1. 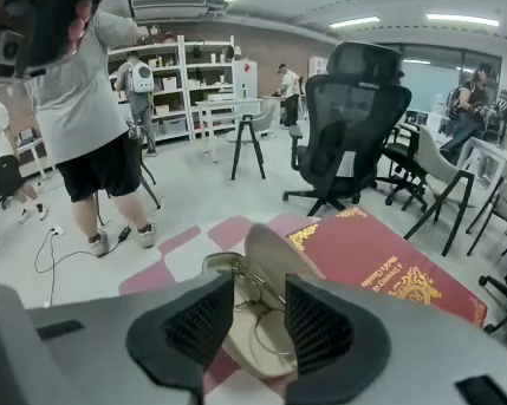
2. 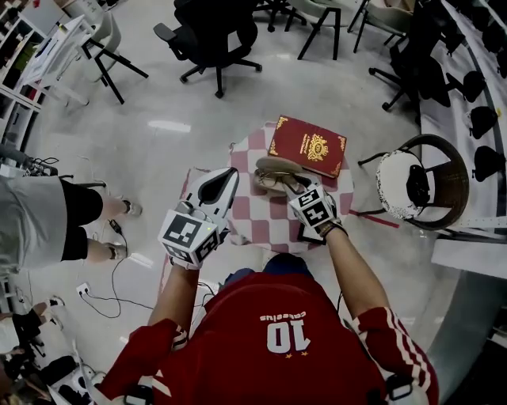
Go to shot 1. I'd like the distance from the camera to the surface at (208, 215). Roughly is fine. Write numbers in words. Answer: one hundred forty centimetres
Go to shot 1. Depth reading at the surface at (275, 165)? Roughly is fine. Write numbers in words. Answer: two hundred ten centimetres
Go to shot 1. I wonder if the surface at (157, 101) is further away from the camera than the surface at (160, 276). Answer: yes
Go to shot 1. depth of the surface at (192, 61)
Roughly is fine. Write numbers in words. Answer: two hundred sixty-three centimetres
